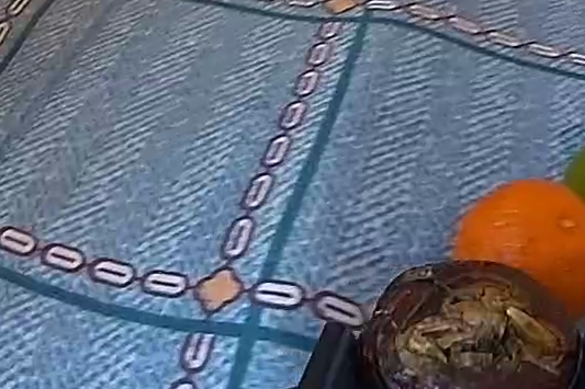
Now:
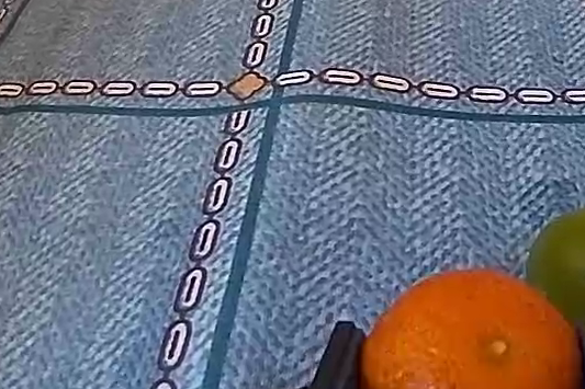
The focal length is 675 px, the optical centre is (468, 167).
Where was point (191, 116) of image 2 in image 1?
[288, 20]
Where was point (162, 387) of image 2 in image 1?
[243, 222]
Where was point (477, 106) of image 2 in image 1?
[534, 58]
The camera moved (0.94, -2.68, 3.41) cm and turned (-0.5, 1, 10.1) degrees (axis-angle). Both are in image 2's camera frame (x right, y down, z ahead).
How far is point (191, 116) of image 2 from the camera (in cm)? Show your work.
Same point in image 1: (288, 20)
Lens distortion: too large to triangulate
Depth by eye ≈ 20.0 cm
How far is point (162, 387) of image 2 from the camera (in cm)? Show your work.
Same point in image 1: (243, 222)
Lens distortion: too large to triangulate
Depth by eye ≈ 13.8 cm
